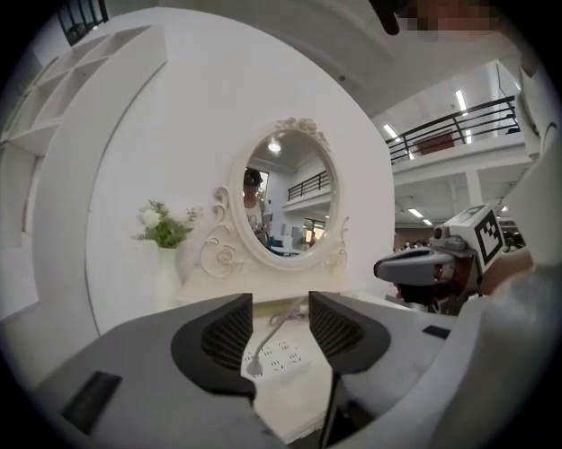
**Calculate the distance from the point at <294, 122> to the point at <167, 293>. (in millimeters)**
roughly 802 millimeters

**From the camera's point of view, is the point at <245, 128> more than 200 millimeters away? Return a boolean.**
True

**From the viewpoint of this shot, is the point at <266, 124> under 700 millimeters away? Return a boolean.**
True

